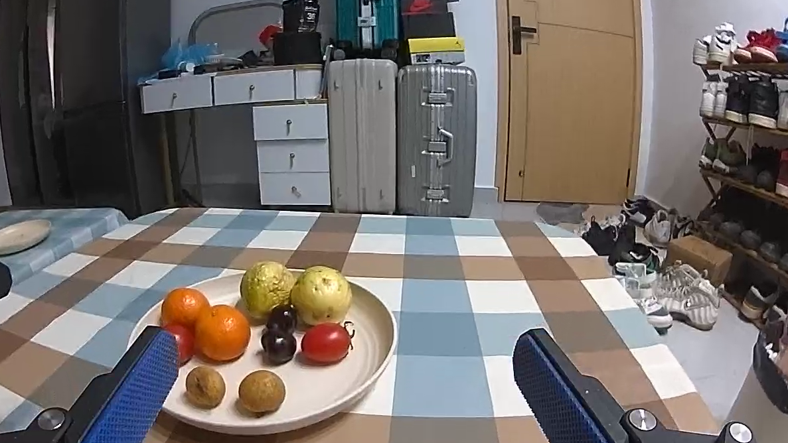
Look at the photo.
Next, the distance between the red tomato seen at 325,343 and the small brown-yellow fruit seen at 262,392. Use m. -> The distance is about 0.062 metres.
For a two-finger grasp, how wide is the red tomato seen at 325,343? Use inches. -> Somewhere near 1.3 inches.
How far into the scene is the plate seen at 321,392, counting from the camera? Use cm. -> Roughly 24.5 centimetres from the viewpoint.
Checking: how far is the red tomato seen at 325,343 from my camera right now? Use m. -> Close to 0.269 metres.
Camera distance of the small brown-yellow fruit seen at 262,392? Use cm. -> Around 21.9 centimetres.
